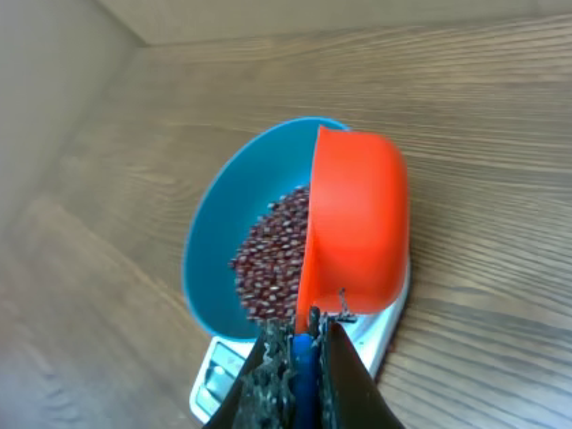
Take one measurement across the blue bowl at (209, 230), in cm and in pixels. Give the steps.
Real size ≈ 16.5 cm
Edges: (201, 326), (294, 118)
Apparent size = √((294 - 201)² + (326 - 118)²) = 228 px
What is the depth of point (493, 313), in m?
0.293
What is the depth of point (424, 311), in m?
0.321
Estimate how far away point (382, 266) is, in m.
0.128
